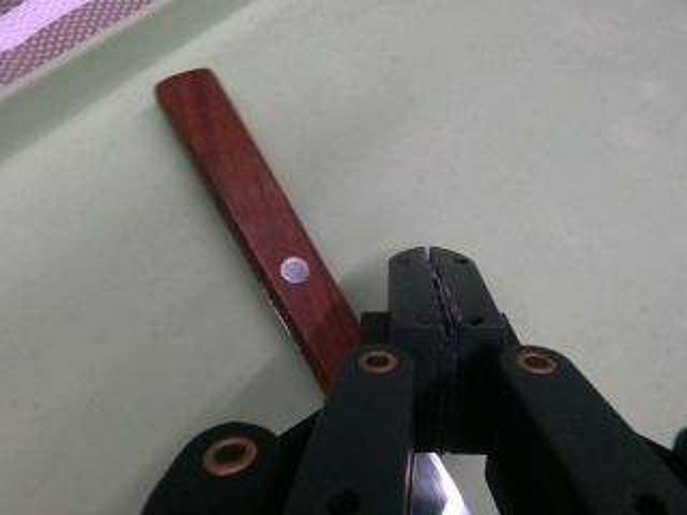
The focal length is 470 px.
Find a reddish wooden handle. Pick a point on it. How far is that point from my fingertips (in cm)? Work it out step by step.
Where the fingertips would meet: pixel (428, 284), depth ≈ 11.2 cm
Reddish wooden handle: pixel (247, 202), depth ≈ 11.1 cm
Ahead = object depth - fingertip depth = 11.1 - 11.2 = -0.1 cm
Right of the fingertips ≈ -4.3 cm
Down from the fingertips ≈ -2.0 cm
Straight-line distance = √(ahead² + right² + down²) = √((-0.1)² + (-4.3)² + (-2.0)²) = 4.7 cm
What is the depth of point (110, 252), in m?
0.107
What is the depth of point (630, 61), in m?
0.164
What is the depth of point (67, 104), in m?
0.117
